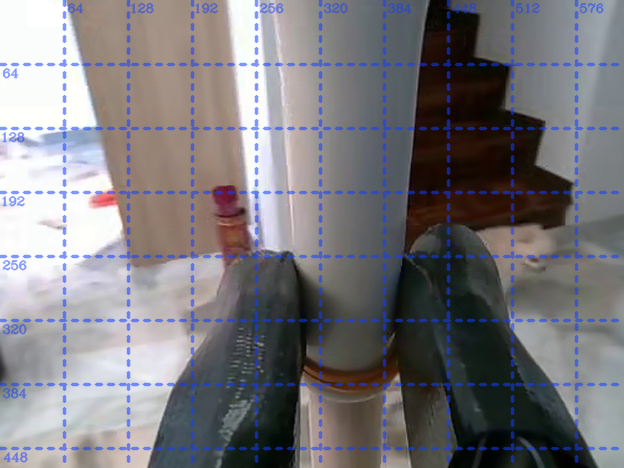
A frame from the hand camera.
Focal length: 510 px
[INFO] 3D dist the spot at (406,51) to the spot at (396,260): 3 centimeters
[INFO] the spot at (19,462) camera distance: 100 centimeters
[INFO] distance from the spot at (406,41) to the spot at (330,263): 4 centimeters
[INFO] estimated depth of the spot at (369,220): 8 centimeters
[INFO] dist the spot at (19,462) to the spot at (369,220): 119 centimeters
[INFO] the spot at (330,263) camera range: 8 centimeters
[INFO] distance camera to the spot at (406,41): 7 centimeters
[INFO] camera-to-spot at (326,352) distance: 9 centimeters
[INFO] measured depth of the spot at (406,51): 7 centimeters
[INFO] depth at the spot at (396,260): 9 centimeters
